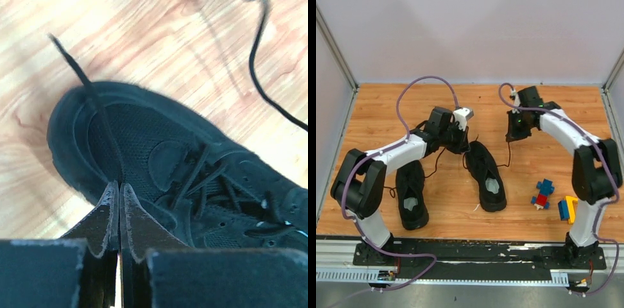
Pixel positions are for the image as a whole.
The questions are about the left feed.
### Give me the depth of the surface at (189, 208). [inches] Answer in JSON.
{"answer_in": 6.7}

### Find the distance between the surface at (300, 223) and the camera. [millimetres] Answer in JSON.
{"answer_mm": 169}

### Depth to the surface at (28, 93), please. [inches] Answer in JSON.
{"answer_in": 7.8}

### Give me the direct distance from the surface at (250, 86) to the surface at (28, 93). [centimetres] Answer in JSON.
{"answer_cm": 20.5}

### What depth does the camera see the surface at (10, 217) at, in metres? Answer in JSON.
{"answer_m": 0.197}

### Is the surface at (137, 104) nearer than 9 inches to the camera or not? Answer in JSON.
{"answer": true}

